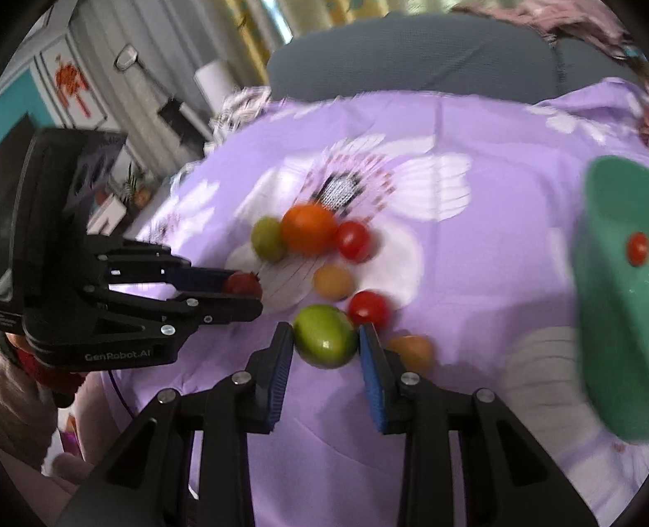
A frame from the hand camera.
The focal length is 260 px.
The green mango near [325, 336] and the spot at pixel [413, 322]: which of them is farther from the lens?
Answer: spot at pixel [413, 322]
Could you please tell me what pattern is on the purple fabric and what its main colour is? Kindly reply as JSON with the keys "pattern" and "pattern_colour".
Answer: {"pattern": "flowers", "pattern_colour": "white"}
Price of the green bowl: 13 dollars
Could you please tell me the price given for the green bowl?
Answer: 13 dollars
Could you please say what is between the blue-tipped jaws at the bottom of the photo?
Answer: A green, round fruit-like item
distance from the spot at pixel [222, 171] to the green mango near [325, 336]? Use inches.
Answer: 16.6
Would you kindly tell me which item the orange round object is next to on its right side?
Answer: The orange round object is next to a shiny red round one on its right.
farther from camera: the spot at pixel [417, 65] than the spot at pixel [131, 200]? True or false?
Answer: false
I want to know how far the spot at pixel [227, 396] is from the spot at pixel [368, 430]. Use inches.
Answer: 3.6
